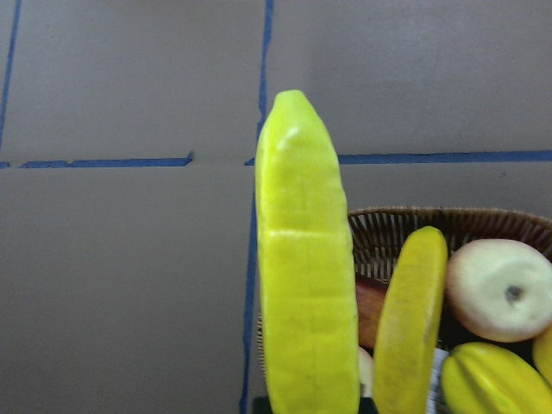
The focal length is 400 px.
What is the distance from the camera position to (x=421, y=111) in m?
0.401

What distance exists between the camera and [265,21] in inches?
18.45

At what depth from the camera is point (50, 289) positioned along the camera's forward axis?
502 millimetres

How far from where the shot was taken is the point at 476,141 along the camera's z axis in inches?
15.04

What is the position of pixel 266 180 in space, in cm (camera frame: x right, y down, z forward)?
(-0.3, -0.8, 12.4)

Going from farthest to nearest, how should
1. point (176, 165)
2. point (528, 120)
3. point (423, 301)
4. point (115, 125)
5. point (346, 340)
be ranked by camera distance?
point (115, 125) → point (176, 165) → point (528, 120) → point (423, 301) → point (346, 340)

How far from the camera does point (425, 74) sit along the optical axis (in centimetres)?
40.6

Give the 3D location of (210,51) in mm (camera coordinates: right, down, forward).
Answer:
(-80, -188, 484)

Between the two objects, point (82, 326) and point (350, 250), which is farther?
point (82, 326)

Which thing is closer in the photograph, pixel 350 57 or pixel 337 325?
pixel 337 325

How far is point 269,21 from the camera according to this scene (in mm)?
467

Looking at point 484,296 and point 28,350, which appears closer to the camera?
point 484,296

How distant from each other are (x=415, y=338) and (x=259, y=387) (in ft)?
0.647

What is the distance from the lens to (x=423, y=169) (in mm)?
392

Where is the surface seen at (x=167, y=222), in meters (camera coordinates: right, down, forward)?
(-0.128, 0.020, 0.467)

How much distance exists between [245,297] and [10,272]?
33.2 centimetres

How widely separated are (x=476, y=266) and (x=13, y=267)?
547 mm

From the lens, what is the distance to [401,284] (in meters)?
0.303

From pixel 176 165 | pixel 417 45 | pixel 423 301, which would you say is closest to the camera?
pixel 423 301

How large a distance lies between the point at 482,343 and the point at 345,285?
257mm

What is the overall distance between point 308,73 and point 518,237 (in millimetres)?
265

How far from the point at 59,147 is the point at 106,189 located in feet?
0.335

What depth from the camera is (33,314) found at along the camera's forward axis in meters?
0.504
